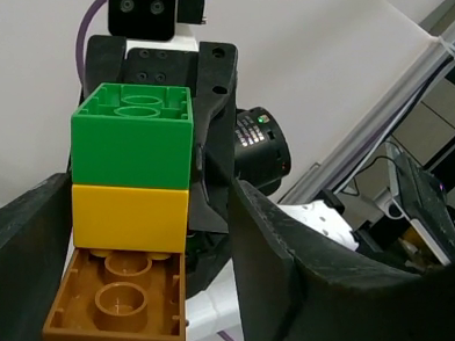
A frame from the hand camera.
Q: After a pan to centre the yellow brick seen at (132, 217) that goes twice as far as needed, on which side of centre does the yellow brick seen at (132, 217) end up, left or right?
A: right
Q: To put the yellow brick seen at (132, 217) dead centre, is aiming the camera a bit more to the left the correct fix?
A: yes
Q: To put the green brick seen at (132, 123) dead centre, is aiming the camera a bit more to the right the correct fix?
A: no
